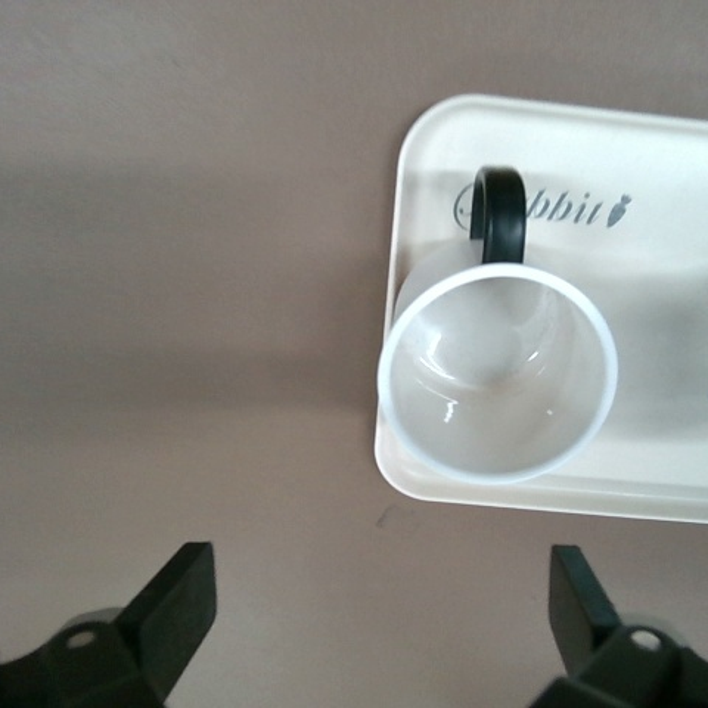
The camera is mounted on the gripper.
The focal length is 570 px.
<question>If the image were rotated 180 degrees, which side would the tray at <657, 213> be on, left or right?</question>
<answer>Left.</answer>
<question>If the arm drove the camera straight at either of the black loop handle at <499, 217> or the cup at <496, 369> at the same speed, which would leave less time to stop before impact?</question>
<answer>The black loop handle.</answer>
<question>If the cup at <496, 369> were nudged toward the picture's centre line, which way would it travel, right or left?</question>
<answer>Left.</answer>
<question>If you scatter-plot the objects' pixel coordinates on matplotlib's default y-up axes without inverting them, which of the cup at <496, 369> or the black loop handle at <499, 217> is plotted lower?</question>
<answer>The black loop handle.</answer>
